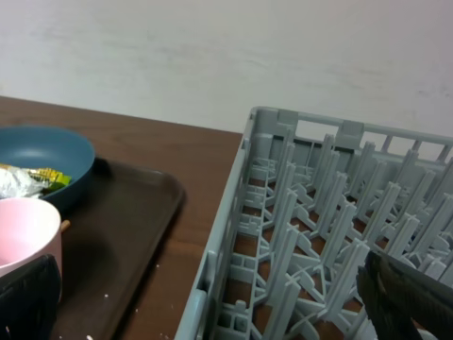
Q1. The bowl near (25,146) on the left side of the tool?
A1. yes

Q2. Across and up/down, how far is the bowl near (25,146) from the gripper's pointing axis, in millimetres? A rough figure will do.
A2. 258 mm to the left, 81 mm down

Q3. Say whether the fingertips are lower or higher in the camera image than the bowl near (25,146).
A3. lower

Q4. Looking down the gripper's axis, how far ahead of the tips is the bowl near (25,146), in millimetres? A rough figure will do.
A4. approximately 334 mm

